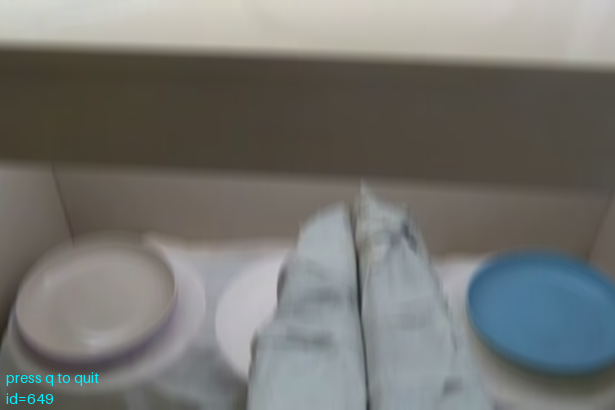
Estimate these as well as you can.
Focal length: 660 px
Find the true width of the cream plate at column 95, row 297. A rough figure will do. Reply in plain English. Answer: It's about 192 millimeters across.
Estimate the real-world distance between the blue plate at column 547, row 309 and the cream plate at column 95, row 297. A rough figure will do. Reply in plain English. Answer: Roughly 557 millimeters in a straight line.
